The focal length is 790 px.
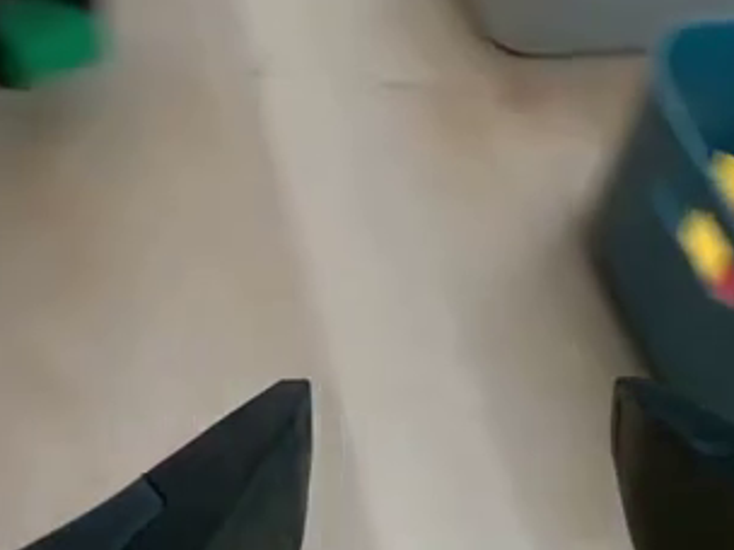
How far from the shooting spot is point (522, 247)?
0.953 feet

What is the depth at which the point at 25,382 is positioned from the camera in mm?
224

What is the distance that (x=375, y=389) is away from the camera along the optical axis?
0.807 ft

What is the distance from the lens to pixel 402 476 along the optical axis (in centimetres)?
23.3

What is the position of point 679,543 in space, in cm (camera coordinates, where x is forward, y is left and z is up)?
(8.3, -3.4, -2.9)

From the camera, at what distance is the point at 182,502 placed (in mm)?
69

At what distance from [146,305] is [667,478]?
7.50 inches

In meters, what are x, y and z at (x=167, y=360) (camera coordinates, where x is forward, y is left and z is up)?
(0.236, 0.060, -0.026)

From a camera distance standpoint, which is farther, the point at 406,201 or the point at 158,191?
the point at 406,201

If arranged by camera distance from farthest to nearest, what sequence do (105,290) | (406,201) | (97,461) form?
(406,201)
(105,290)
(97,461)

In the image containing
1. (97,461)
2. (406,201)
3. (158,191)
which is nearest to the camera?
(97,461)

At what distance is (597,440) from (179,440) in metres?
0.133

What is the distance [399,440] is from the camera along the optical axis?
0.239 m

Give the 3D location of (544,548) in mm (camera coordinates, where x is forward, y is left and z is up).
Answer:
(229, -53, -81)

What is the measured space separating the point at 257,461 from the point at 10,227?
0.660ft

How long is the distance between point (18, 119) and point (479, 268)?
0.170m

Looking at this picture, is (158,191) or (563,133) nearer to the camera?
(158,191)

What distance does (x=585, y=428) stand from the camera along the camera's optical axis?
0.255 meters

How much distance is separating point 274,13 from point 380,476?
0.664 ft

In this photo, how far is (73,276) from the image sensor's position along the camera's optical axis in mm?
245

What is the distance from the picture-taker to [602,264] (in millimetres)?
291

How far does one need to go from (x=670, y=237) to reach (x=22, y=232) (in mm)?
205
